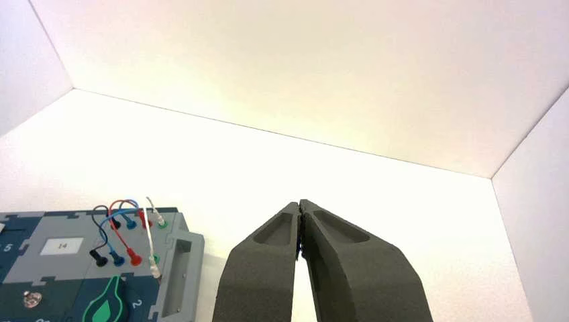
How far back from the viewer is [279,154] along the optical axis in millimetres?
655

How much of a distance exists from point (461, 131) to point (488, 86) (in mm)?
99

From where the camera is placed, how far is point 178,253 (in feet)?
1.351

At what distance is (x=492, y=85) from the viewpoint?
49.2 centimetres

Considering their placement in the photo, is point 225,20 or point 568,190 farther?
point 225,20

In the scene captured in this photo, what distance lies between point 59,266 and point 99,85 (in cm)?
56.9

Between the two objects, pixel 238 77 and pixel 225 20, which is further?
pixel 238 77

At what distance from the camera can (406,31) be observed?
47.3 cm

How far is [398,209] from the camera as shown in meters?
0.559

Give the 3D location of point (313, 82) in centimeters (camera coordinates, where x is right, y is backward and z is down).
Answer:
(6.9, -58.6, -16.6)

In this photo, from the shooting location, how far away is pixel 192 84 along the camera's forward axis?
0.681 metres

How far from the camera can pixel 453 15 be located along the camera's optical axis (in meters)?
0.440

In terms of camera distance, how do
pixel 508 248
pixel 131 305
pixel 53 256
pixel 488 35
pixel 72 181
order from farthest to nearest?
pixel 72 181, pixel 508 248, pixel 488 35, pixel 53 256, pixel 131 305

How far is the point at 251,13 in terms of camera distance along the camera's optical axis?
1.736ft

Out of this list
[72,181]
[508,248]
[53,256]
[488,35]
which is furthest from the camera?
[72,181]

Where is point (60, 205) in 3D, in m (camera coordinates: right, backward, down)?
(-0.421, -0.542, 0.083)

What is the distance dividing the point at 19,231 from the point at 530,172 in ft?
2.740

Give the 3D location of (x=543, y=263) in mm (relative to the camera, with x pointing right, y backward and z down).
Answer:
(402, -432, 154)

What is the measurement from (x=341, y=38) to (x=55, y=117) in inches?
28.70

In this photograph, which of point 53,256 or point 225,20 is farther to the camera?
point 225,20

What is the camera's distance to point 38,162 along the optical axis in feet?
2.022

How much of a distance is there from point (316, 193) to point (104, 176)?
0.443m

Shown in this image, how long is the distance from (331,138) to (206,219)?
33.5 centimetres
